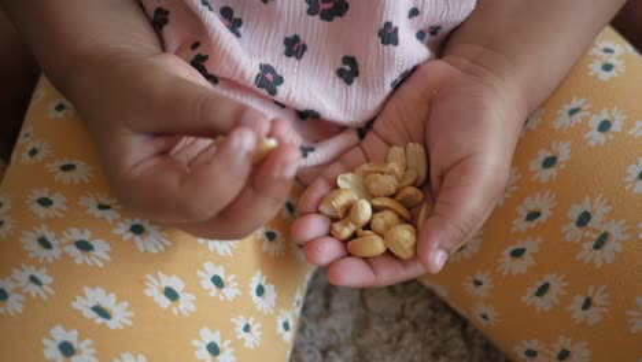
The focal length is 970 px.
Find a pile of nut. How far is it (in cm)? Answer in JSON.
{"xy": [384, 202], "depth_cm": 37.1}
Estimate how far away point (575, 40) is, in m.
0.404
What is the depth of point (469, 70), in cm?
39.9
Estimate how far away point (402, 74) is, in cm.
39.8
